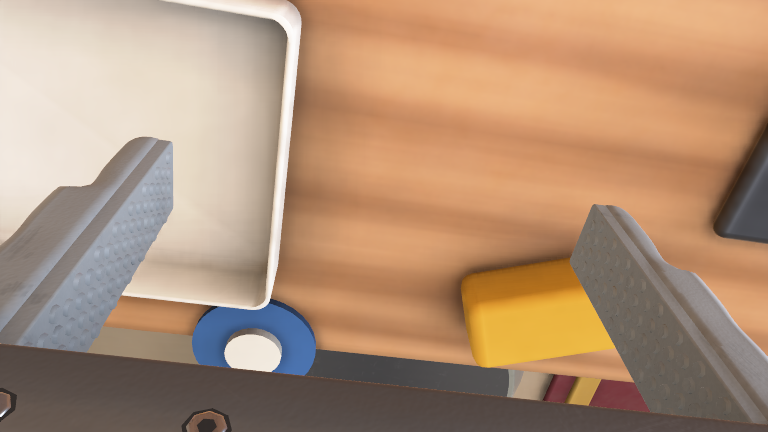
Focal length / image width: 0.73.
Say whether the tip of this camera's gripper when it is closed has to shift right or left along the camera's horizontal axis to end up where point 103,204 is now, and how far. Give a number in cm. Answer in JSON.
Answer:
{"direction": "left", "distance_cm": 5.5}

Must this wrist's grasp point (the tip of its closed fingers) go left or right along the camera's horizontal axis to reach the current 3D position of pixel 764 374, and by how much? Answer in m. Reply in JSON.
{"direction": "right", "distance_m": 0.067}

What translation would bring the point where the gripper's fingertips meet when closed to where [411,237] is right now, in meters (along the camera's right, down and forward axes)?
(0.016, 0.016, 0.184)

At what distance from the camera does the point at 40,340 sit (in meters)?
0.084

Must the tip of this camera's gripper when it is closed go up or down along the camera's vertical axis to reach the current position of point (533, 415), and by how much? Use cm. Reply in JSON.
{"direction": "down", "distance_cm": 2.6}

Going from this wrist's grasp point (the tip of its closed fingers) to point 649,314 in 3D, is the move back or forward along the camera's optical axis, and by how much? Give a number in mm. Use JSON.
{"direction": "back", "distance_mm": 31}

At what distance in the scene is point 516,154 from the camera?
312 mm

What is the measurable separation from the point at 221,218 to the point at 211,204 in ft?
0.033

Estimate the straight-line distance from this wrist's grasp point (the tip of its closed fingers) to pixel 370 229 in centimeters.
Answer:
18.1

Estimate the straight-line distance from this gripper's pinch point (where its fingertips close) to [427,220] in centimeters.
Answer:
18.0

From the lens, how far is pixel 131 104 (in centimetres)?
28.7

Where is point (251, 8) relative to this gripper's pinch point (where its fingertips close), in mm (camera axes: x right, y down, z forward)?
(-55, -83, 81)

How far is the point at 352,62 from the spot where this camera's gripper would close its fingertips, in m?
0.151

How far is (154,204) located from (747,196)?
12.43 inches

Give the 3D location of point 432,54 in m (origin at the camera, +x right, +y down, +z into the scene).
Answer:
(0.024, -0.081, 0.283)

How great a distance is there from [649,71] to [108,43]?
27.0cm

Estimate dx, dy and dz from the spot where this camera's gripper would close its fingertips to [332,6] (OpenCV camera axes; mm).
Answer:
(-25, -97, 117)

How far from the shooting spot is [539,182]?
0.321m

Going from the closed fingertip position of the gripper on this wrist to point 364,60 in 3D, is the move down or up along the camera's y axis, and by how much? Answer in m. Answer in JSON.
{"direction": "up", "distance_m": 0.075}

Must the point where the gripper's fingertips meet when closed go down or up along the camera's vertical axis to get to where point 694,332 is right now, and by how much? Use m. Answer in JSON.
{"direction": "down", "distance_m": 0.025}
